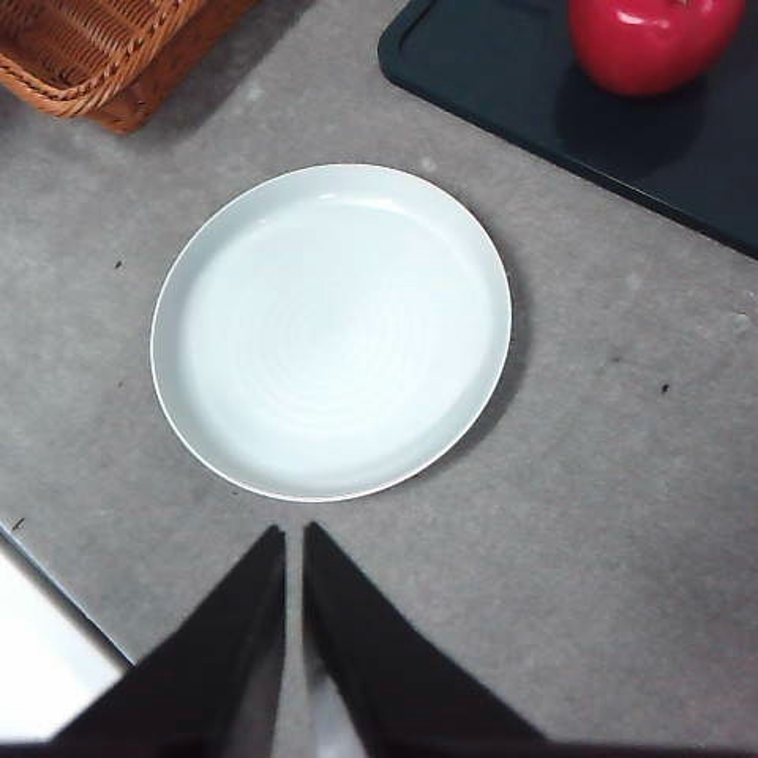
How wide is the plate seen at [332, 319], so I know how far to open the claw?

About 18.5 cm

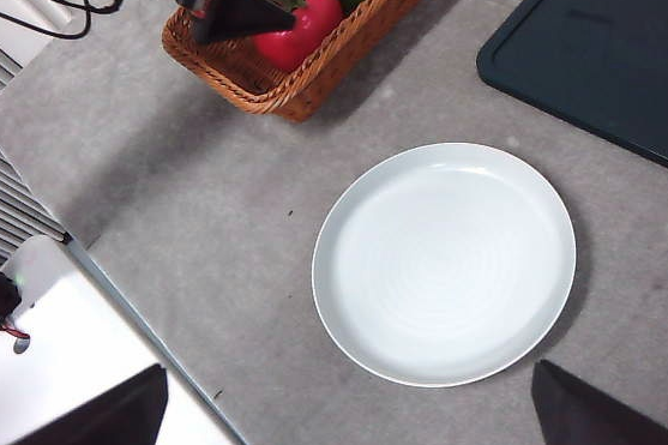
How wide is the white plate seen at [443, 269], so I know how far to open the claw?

About 18.3 cm

